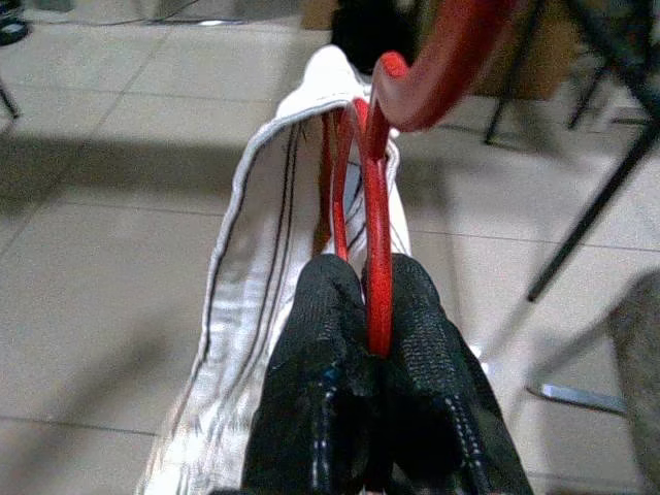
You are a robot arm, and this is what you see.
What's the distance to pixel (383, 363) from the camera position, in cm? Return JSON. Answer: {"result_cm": 6.4}
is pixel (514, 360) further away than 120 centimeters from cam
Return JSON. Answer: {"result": false}
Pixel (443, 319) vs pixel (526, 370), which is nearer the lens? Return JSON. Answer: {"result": "pixel (443, 319)"}
